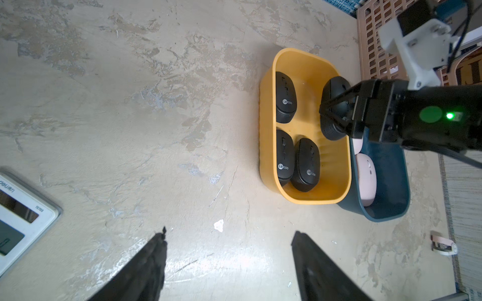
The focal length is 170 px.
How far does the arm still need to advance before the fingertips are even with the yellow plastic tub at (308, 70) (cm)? approx. 30.5 centimetres
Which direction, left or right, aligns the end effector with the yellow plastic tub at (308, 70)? right
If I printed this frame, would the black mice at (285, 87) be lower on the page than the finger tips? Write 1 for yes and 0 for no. 0
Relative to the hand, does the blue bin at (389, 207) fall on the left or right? right
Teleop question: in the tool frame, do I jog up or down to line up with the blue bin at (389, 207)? down
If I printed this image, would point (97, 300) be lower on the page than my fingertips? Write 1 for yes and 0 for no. 1
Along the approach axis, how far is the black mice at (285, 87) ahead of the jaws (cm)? approx. 26.7 centimetres
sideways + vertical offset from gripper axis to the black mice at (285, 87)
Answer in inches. right 3.8 inches, up 1.5 inches
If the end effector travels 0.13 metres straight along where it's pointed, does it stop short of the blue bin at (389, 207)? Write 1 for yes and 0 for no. 1
